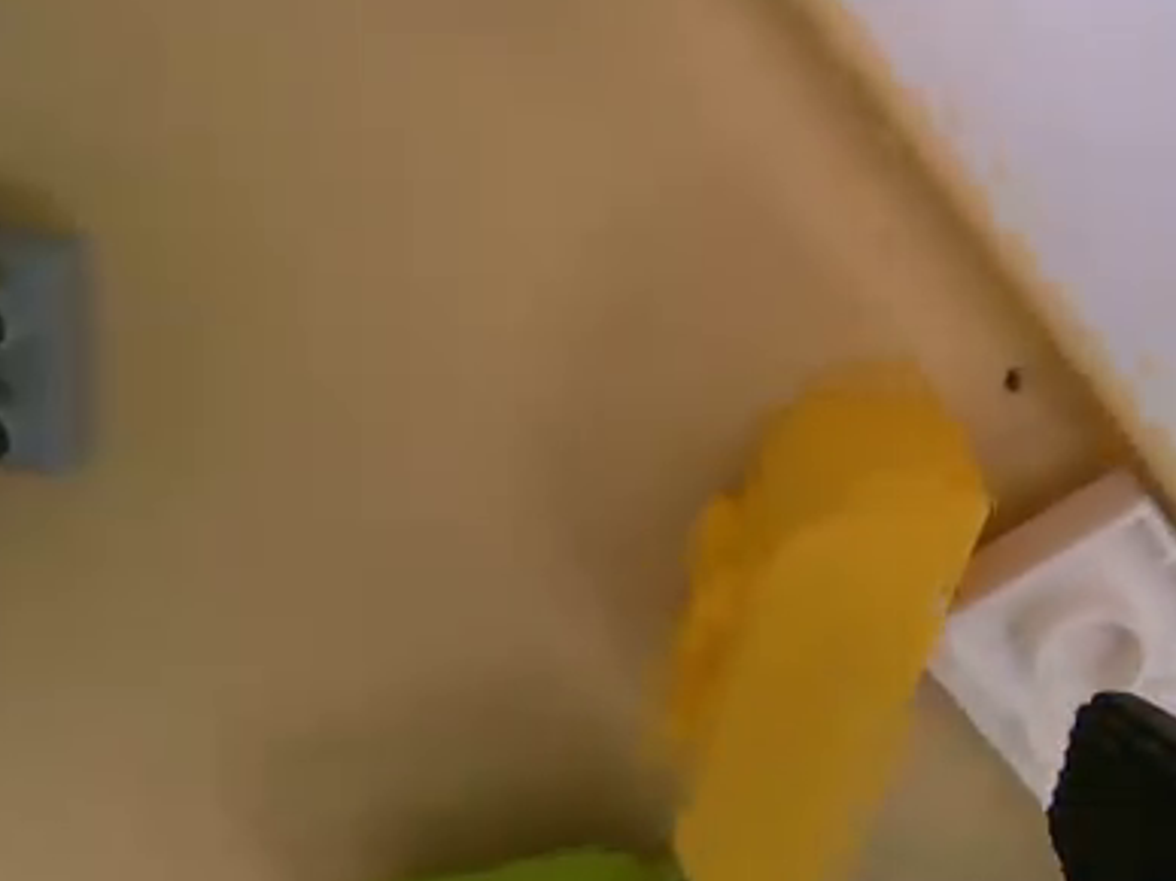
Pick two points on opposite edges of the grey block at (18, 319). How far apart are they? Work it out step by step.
True size ≈ 3.4 cm
Edge pixels: (18, 229), (18, 469)
Apparent size = 469 - 229 = 240 px
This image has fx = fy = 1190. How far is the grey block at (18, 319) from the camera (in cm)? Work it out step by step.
Distance from the camera = focal length * true size / apparent size = 1190 * 3.4 / 240 = 16.9 cm
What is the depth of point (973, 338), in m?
0.144
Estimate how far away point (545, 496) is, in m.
0.163
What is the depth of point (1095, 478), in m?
0.147
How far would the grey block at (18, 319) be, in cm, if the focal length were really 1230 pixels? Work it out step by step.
Distance from the camera = focal length * true size / apparent size = 1230 * 3.4 / 240 = 17.4 cm
